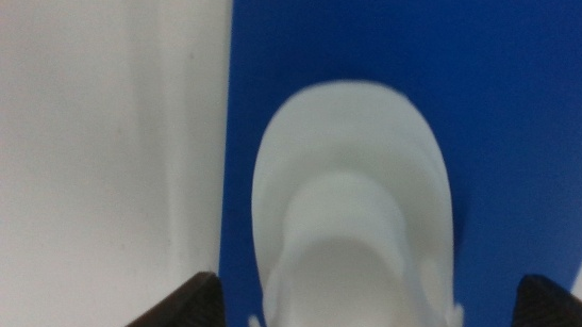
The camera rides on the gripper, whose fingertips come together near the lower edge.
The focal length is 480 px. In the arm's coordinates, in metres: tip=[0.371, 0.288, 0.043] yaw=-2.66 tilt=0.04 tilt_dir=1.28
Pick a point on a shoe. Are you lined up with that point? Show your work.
Shoe: at (356, 236)
Going straight down, the gripper lands at: (362, 282)
Gap right in the image ≈ -0.001 m
Gap up in the image ≈ 0.013 m
Image right, in the arm's axes = (cos(yaw), sin(yaw)) = (cos(-2.66), sin(-2.66)) = (-0.886, -0.463)
Image up, in the arm's axes = (-sin(yaw), cos(yaw)) = (0.463, -0.886)
Move = gap right · image right + gap up · image up = -0.001 · (-0.886, -0.463) + 0.013 · (0.463, -0.886) = (0.007, -0.011) m
Goal = tip + move = (0.371, 0.288) + (0.007, -0.011) = (0.378, 0.277) m
Length of the move = √(0.007² + (-0.011)²) = 0.013 m
Lined up (within 0.02 m)? 0.013 < 0.02, so yes
